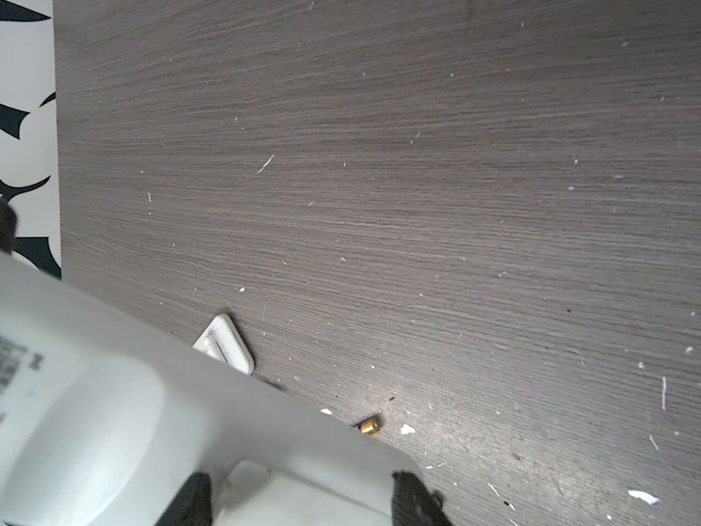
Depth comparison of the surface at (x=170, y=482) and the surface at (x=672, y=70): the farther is the surface at (x=672, y=70).
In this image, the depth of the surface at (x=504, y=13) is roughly 25.4 cm.
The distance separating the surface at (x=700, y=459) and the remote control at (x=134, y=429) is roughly 27.5 cm.
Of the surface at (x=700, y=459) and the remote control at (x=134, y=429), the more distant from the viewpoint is the surface at (x=700, y=459).
